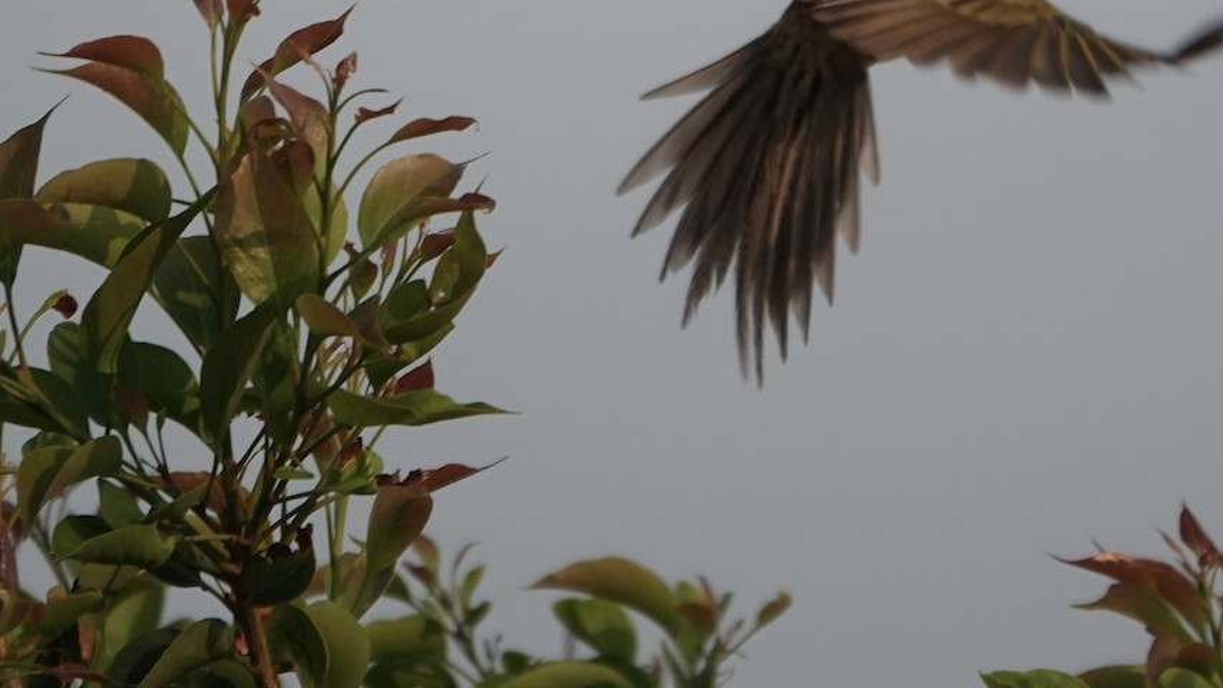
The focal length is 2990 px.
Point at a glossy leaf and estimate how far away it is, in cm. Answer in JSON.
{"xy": [131, 284], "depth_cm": 59.5}
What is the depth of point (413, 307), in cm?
61.6
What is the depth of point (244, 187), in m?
0.59
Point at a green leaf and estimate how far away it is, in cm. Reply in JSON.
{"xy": [403, 409], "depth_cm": 59.0}
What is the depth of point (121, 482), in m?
0.60
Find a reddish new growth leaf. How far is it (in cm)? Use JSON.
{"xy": [131, 82], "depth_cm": 60.4}
